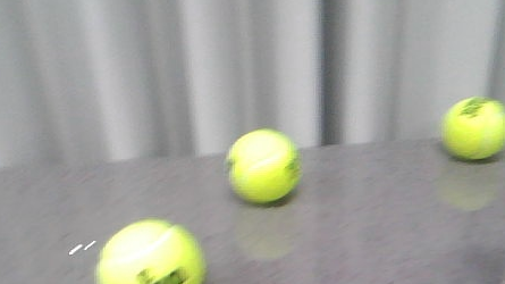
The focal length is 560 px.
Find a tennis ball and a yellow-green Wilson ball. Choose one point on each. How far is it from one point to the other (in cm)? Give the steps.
Tennis ball: pixel (152, 268), depth ≈ 35.4 cm
Yellow-green Wilson ball: pixel (478, 124), depth ≈ 57.6 cm
Gap across the image ≈ 31.0 cm
Depth gap = 57.6 − 35.4 = 22.2 cm
Straight-line distance = √(gap across the image² + depth gap²) = √(31.0² + 22.2²) = 38.1 cm
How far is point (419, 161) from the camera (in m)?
0.613
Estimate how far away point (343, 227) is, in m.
0.495
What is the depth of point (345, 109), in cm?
65.5
